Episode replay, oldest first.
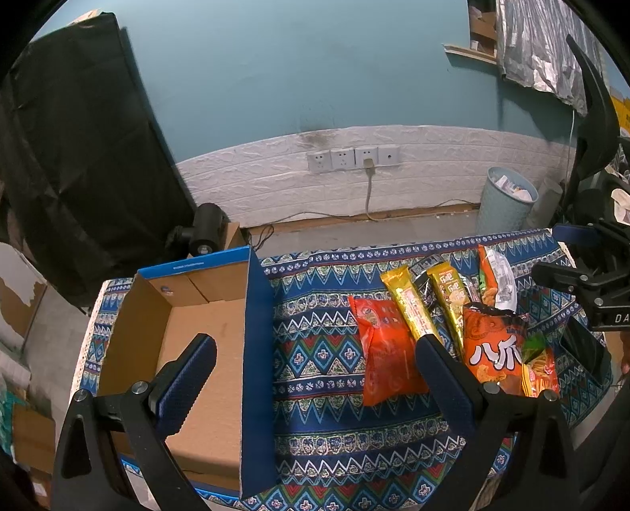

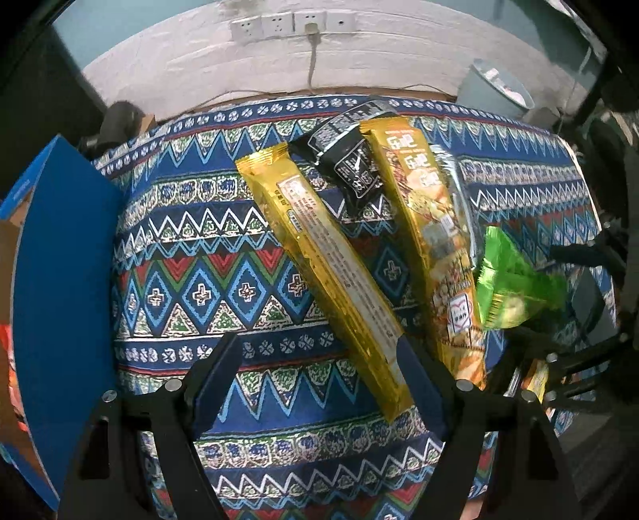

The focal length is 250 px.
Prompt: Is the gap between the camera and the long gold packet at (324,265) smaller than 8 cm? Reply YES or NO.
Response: NO.

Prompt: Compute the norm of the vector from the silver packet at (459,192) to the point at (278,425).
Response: 23.0 cm.

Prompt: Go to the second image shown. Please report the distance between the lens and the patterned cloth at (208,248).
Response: 16.8 cm.

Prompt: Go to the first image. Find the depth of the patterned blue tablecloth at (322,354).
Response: 30.3 cm.

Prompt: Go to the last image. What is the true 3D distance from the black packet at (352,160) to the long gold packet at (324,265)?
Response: 8.1 cm.

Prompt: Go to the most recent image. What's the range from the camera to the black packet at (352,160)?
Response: 16.5 cm.

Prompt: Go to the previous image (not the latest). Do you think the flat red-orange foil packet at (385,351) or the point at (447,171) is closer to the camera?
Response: The flat red-orange foil packet at (385,351).

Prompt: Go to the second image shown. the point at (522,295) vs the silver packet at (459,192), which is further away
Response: The silver packet at (459,192).

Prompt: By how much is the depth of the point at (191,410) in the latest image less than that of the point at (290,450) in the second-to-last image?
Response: 16.6 cm.

